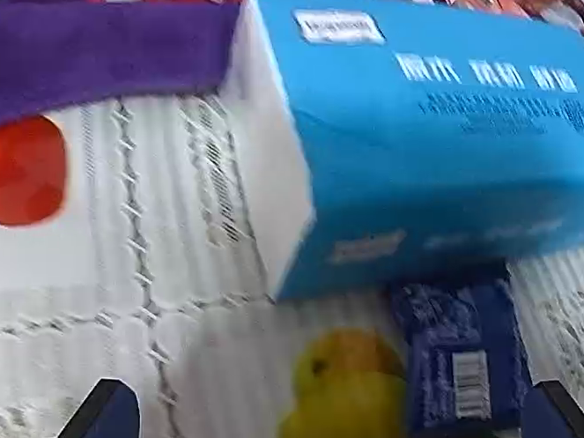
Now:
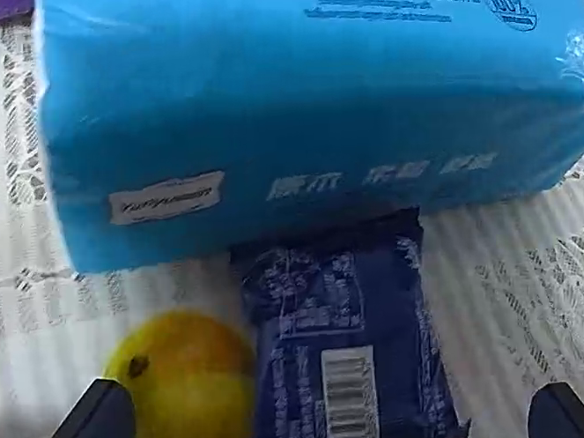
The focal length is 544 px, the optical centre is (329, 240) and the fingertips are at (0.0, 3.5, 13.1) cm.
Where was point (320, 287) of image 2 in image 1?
[452, 311]
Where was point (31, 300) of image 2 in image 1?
[237, 317]
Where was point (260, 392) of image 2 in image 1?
[413, 382]
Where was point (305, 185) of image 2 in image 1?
[445, 241]
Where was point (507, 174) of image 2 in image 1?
[567, 234]
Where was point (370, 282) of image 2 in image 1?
[482, 307]
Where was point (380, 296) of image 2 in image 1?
[489, 317]
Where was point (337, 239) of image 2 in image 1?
[454, 279]
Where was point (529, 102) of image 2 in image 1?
out of view
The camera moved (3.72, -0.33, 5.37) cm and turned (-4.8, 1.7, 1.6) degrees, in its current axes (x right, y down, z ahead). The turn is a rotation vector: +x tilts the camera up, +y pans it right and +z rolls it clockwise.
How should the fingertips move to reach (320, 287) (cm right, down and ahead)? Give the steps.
Same point in image 1: (452, 311)
Lens distortion: small
Without the rotation = (452, 311) rotated by (4.8, -1.7, -1.6) degrees = (436, 262)
Disparity in x = 436 - 320 = 116 px
Pixels from centre = 436 - 329 = 107 px
Depth = (focal length · move right - pixels from centre · move ahead) / disparity = (544 · 3.72 - 107 · 5.37) / 116 = (2023.68 - 574.59) / 116 = 1449.09 / 116 = 12.5 cm
Right of the camera = (x - centre x) · depth / focal length = (320 - 329) · 12.5 / 544 = -0.2 cm
Down from the camera = (y - centre y) · depth / focal length = (287 - 240) · 12.5 / 544 = 1.1 cm
Offset = (right, down, depth) - fingertips = (-0.2, 1.1, 12.5) - (0.0, 3.5, 13.1) = (-0.2, -2.4, -0.6) cm
Between the fingers? no
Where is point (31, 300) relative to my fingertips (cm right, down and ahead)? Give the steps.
Same point in image 1: (237, 317)
Lens distortion: too large to triangulate
Estimated depth ≈ 11.5 cm
Right of the camera ≈ -7.1 cm
Down from the camera ≈ 1.4 cm
Offset = (right, down, depth) - fingertips = (-7.1, 1.4, 11.5) - (0.0, 3.5, 13.1) = (-7.1, -2.1, -1.6) cm
Between the fingers? no
